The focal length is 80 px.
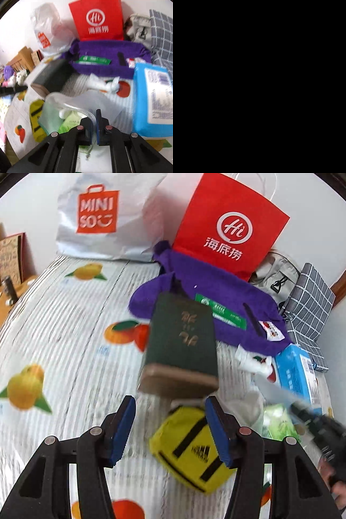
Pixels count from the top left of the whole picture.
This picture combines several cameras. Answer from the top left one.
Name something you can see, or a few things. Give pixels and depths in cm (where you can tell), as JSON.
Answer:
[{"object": "green sachet", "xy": [92, 60], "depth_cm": 28.4}, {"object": "clear plastic zip bag", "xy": [79, 104]}, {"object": "beige bag", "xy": [138, 27], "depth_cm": 23.8}, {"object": "blue tissue pack", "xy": [155, 100], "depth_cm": 9.3}, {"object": "checked grey cushion", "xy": [172, 44]}]

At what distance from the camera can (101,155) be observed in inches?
4.31

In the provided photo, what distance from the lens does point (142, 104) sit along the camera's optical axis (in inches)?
3.89

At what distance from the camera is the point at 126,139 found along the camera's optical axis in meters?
0.06

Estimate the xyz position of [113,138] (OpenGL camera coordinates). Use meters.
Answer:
(0.023, -0.046, -0.059)

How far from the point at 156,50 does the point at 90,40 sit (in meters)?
0.30

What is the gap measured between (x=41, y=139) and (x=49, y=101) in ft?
0.32

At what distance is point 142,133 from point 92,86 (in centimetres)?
16.3

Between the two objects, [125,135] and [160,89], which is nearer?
[125,135]

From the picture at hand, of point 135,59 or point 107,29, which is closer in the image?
point 135,59

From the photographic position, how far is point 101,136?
68mm

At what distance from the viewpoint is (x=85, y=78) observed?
248 mm

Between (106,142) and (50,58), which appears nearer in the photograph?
(106,142)

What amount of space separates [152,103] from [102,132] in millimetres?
89

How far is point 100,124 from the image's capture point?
8.1 cm

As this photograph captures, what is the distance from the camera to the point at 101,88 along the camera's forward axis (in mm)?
199

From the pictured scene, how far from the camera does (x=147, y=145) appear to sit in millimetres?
41

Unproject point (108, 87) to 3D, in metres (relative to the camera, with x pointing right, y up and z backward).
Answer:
(0.051, -0.003, -0.186)
